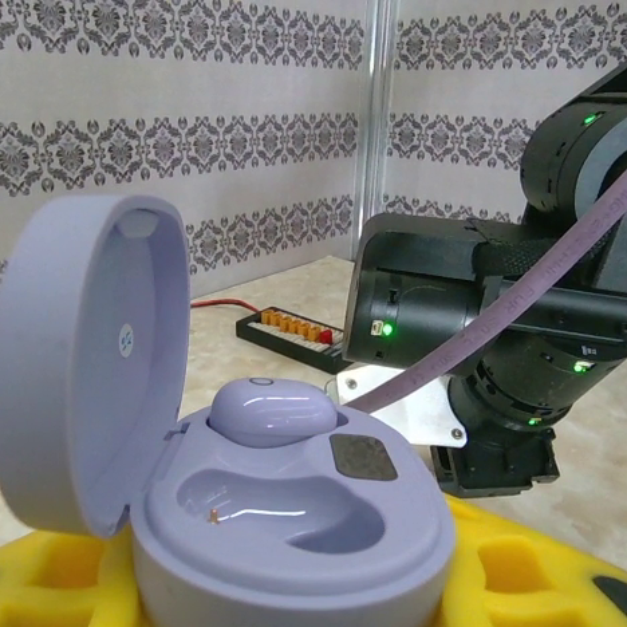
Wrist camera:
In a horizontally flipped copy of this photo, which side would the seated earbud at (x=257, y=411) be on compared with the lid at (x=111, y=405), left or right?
Left
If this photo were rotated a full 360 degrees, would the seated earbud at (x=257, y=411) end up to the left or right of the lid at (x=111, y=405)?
Right
